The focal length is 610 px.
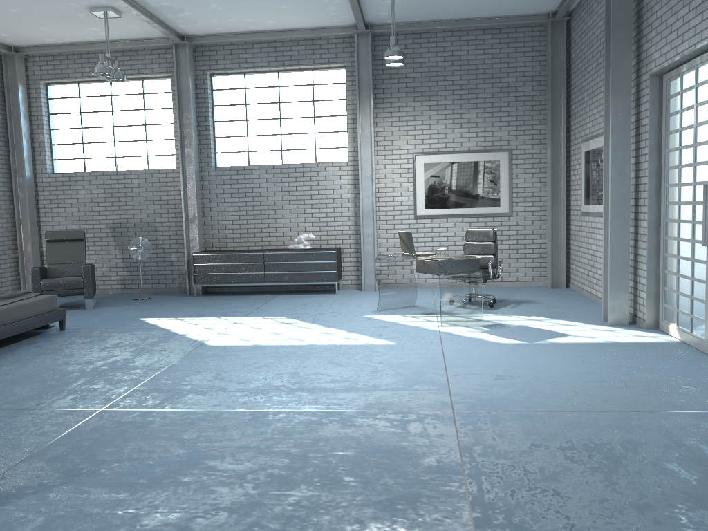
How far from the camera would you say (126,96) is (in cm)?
1004

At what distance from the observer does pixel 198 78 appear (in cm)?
969

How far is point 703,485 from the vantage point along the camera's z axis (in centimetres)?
279

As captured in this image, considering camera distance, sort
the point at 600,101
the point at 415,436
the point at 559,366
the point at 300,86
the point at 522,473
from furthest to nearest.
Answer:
the point at 300,86 > the point at 600,101 > the point at 559,366 > the point at 415,436 > the point at 522,473

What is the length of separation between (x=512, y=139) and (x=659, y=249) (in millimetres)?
3741

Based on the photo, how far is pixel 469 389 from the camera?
4329 mm

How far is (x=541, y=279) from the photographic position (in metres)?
9.45

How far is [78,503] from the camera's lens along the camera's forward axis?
2.80 meters

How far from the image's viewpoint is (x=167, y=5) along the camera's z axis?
799cm

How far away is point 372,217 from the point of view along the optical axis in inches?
370

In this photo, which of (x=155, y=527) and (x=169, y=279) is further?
(x=169, y=279)

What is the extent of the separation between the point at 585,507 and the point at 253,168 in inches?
315

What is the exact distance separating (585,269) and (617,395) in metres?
4.54

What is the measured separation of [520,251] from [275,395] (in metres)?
6.08

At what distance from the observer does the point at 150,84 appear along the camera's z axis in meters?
9.98

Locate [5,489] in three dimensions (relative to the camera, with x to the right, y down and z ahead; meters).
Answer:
(-1.69, 1.09, 2.97)

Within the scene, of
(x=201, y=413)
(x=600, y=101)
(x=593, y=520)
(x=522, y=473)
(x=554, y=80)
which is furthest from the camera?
(x=554, y=80)

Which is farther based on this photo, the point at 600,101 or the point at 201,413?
the point at 600,101

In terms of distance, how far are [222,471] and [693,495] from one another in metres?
2.20

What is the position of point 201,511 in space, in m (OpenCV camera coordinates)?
(-0.67, 1.08, 2.69)

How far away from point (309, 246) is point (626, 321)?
4733 millimetres

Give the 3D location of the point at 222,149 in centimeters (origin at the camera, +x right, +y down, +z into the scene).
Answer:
(-213, -188, 996)
